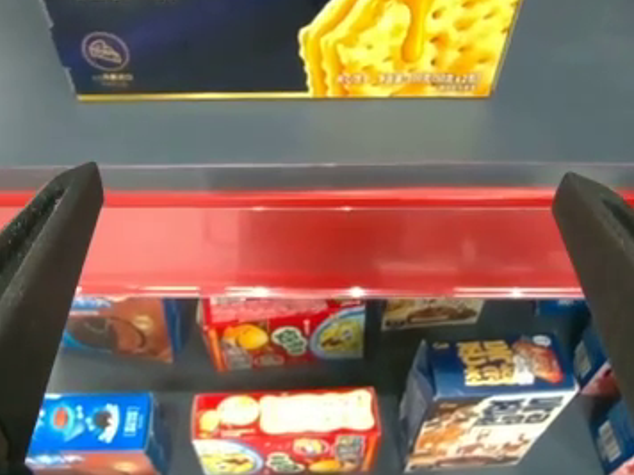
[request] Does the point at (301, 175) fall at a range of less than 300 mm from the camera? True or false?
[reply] true
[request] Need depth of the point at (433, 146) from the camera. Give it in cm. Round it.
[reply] 21 cm
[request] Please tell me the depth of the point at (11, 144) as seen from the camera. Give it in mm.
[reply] 201 mm
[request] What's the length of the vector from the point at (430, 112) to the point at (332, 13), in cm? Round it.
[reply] 5 cm
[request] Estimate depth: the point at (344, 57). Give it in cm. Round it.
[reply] 20 cm
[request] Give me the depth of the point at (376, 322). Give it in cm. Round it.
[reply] 58 cm
